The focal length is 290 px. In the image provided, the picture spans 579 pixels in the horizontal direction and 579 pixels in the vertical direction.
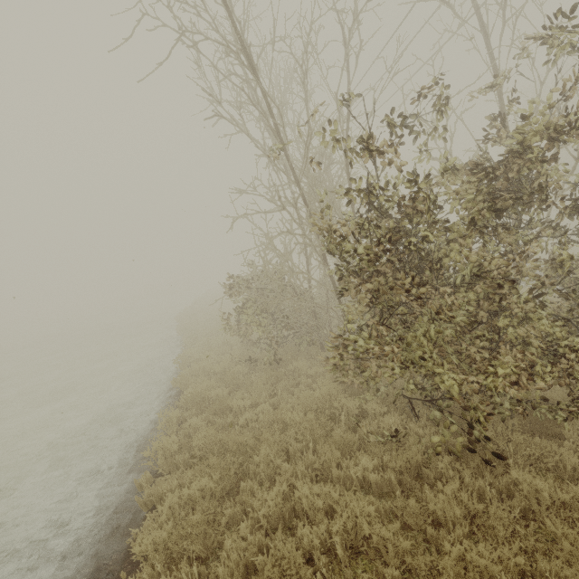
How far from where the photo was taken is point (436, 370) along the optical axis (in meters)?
3.52

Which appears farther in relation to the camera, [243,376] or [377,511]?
[243,376]

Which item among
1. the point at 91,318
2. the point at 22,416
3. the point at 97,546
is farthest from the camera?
the point at 91,318

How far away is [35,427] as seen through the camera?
9.95 m

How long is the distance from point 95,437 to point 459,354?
9.48 metres

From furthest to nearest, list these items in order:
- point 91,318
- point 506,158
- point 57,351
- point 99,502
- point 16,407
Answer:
point 91,318 → point 57,351 → point 16,407 → point 99,502 → point 506,158

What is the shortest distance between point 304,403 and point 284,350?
140 inches

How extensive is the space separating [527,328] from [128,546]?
6524mm

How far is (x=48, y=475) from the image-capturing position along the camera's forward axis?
6.92 meters

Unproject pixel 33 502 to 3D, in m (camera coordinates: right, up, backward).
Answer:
(-5.32, -4.43, -6.02)

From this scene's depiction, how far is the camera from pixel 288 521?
428 centimetres

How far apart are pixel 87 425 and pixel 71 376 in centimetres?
759

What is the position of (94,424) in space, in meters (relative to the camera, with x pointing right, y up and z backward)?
(-6.06, -4.20, -9.00)

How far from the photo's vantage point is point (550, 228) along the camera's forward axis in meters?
4.53

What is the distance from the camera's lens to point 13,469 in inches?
301

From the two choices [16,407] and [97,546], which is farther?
[16,407]

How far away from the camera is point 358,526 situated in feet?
12.1

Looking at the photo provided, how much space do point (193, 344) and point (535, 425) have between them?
13903mm

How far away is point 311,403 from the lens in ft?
21.8

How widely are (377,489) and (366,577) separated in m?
1.35

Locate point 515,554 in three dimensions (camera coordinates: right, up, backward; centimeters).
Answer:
(241, -283, -310)

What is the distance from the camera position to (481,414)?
3684 millimetres

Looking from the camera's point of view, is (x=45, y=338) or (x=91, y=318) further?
(x=91, y=318)
